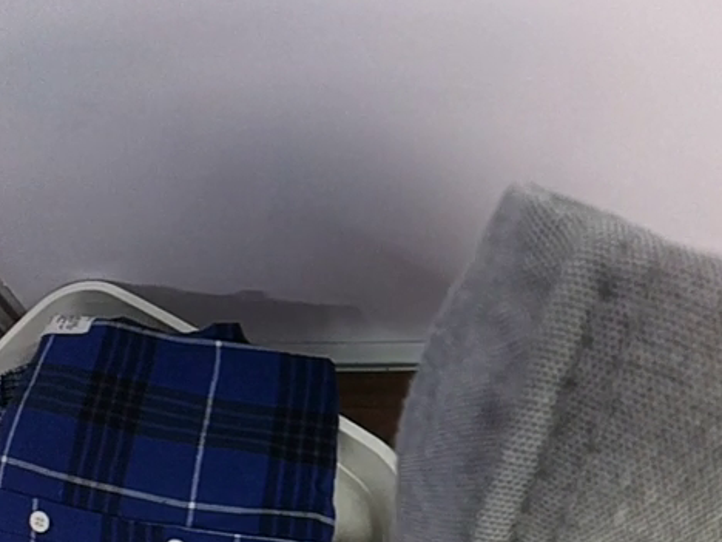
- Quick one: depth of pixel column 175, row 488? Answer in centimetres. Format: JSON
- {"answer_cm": 27.3}
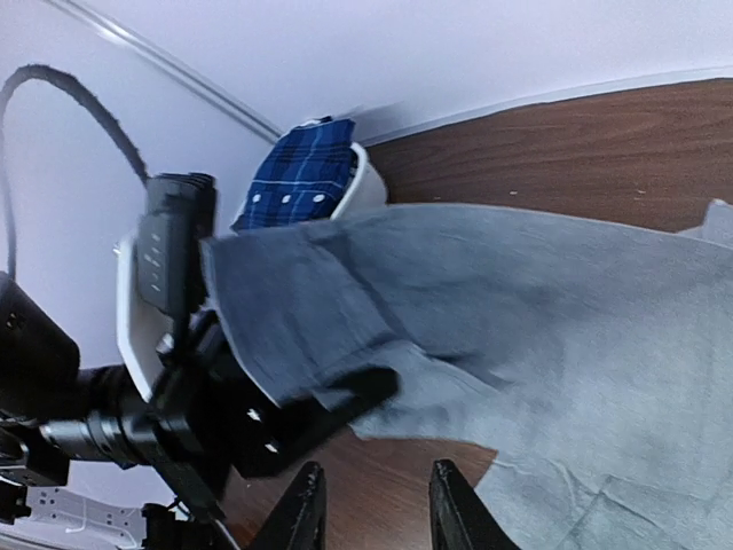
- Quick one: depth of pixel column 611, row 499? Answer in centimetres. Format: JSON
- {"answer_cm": 21.2}
